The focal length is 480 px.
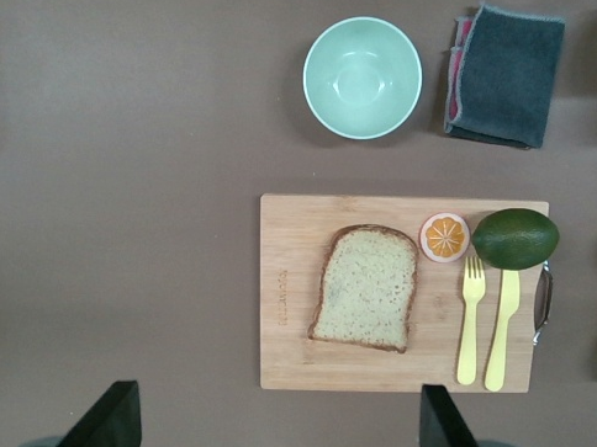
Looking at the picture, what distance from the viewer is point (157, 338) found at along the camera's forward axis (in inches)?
23.17

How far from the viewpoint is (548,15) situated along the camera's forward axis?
51.0cm

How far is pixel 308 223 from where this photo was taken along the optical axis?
1.788ft

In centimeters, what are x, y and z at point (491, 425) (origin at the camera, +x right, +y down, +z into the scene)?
(24.4, 25.6, 59.1)

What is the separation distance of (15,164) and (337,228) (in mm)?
380

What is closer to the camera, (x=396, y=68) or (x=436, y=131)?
(x=396, y=68)

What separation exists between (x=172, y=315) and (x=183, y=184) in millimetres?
161

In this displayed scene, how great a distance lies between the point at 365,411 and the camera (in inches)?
23.39

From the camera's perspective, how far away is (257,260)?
22.38 inches

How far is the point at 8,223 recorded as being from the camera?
0.57m

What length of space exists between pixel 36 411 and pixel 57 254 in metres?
0.21

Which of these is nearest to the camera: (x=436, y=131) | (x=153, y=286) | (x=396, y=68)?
(x=396, y=68)

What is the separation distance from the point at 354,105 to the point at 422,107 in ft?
0.26

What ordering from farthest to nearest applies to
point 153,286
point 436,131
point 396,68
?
point 153,286, point 436,131, point 396,68

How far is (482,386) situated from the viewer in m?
0.57

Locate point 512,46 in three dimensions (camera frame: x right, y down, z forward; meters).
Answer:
(0.229, -0.191, 0.500)

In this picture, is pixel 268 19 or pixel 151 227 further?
pixel 151 227

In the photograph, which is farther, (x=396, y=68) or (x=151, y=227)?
(x=151, y=227)

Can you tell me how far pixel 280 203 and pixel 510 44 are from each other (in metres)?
0.30

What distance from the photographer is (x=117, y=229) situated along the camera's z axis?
0.57 m

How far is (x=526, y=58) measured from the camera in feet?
1.65

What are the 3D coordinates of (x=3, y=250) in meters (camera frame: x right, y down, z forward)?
(-0.352, 0.032, 0.578)

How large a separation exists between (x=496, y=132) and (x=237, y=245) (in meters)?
0.32
